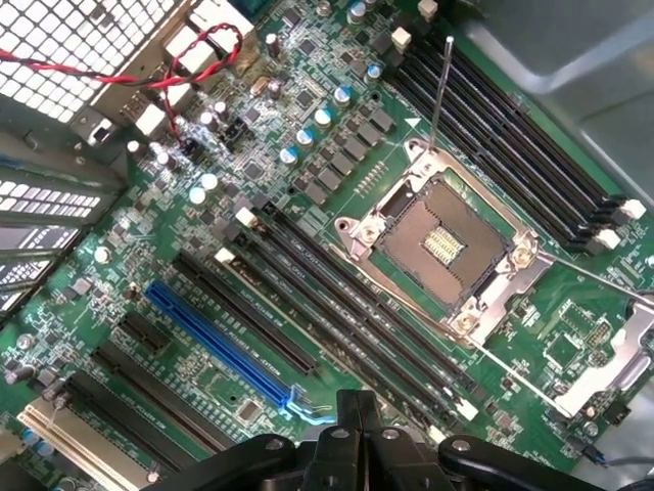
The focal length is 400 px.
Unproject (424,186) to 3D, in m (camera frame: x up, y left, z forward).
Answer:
(0.034, -0.052, 0.213)

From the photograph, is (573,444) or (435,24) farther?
(573,444)

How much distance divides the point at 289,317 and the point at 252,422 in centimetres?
6.0

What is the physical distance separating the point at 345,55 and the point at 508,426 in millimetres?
222

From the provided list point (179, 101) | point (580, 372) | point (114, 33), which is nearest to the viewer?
point (114, 33)

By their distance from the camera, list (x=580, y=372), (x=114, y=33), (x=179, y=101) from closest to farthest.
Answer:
(x=114, y=33) → (x=179, y=101) → (x=580, y=372)

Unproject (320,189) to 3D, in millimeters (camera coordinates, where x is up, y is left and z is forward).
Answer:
(31, 3, 206)

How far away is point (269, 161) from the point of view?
0.210m

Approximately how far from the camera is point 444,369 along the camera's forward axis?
21.8 cm

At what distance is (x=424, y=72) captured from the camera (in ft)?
0.687

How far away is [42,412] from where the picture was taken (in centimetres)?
19.2

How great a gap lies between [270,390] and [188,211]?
10.1 centimetres

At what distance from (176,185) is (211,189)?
0.85 inches

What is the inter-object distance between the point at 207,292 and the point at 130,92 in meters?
0.100

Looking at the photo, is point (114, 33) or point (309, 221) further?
point (309, 221)

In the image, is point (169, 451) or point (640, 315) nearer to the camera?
point (640, 315)

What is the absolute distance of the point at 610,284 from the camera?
0.221 metres

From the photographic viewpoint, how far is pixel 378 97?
213 mm

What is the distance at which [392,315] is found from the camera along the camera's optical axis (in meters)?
0.212

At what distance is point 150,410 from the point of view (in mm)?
210

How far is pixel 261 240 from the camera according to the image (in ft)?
0.692

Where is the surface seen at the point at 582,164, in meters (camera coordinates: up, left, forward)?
(0.048, -0.143, 0.222)

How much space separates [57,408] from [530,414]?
0.249 metres
